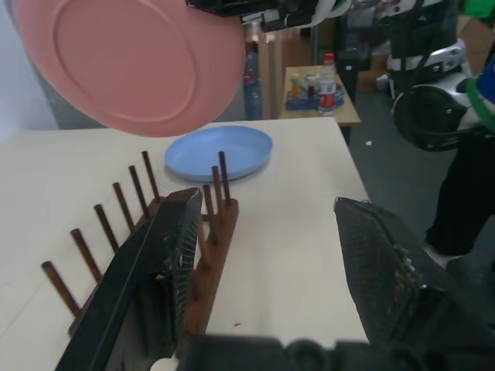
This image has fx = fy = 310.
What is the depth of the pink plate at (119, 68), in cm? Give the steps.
Actual size ≈ 15.0 cm
Edge pixels: (38, 68), (243, 68)
Size in the image = 243 - 38 = 205 px
Depth = focal length * actual size / size in the image = 310 * 15.0 / 205 = 22.7 cm
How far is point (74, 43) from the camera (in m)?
0.208
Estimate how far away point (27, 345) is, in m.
0.260
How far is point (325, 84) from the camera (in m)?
1.020
